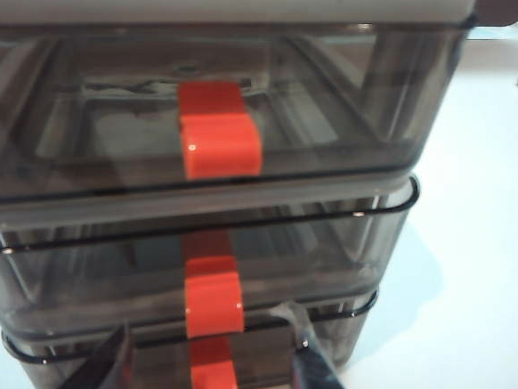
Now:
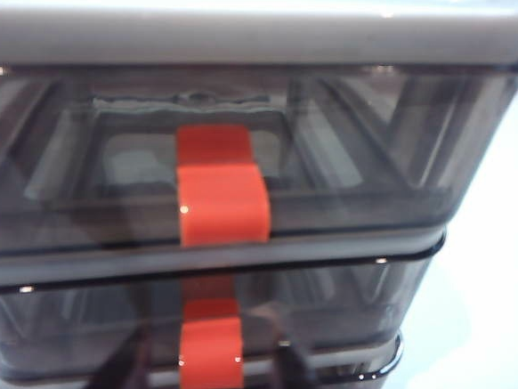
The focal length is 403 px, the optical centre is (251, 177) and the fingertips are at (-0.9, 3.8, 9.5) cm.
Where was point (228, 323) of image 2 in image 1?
[227, 271]
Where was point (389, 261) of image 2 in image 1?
[366, 214]
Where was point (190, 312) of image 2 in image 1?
[193, 262]
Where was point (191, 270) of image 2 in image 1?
[191, 217]
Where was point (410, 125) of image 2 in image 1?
[380, 83]
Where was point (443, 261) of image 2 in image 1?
[413, 231]
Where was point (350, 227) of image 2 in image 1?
[330, 171]
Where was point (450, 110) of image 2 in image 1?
[411, 68]
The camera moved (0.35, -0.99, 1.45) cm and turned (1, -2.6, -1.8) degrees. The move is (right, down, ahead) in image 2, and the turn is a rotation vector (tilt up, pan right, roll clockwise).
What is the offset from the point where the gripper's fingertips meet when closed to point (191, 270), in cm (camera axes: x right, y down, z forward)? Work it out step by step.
Match in image 1: (191, 217)
Lens distortion: small
Without the rotation = (191, 217) rotated by (-1, 2.6, 1.8) degrees = (208, 222)
Disparity in y = 222 - 270 = -48 px
Pixels from centre = 222 - 177 = 45 px
Depth = (focal length * move down - pixels from centre * move ahead) / disparity = (403 * (-0.99) - 45 * 1.45) / (-48) = (-398.97 - 65.25) / (-48) = -464.22 / (-48) = 9.7 cm
Right of the camera = (x - centre x) * depth / focal length = (191 - 251) * 9.7 / 403 = -1.4 cm
Down from the camera = (y - centre y) * depth / focal length = (270 - 177) * 9.7 / 403 = 2.2 cm
Offset = (right, down, depth) - fingertips = (-1.4, 2.2, 9.7) - (-0.9, 3.8, 9.5) = (-0.5, -1.6, 0.2) cm
Would the fingertips close on that exact spot? maybe
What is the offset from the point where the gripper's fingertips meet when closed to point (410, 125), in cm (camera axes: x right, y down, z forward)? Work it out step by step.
Match in image 1: (380, 83)
Lens distortion: small
Without the rotation = (380, 83) rotated by (-1, 2.6, 1.8) degrees = (403, 93)
Disparity in y = 93 - 125 = -32 px
Pixels from centre = 93 - 177 = -84 px
Depth = (focal length * move down - pixels from centre * move ahead) / disparity = (403 * (-0.99) - (-84) * 1.45) / (-32) = (-398.97 - (-121.8)) / (-32) = -277.17 / (-32) = 8.7 cm
Right of the camera = (x - centre x) * depth / focal length = (410 - 251) * 8.7 / 403 = 3.4 cm
Down from the camera = (y - centre y) * depth / focal length = (125 - 177) * 8.7 / 403 = -1.1 cm
Offset = (right, down, depth) - fingertips = (3.4, -1.1, 8.7) - (-0.9, 3.8, 9.5) = (4.3, -4.9, -0.8) cm
Would the fingertips close on that exact spot? no
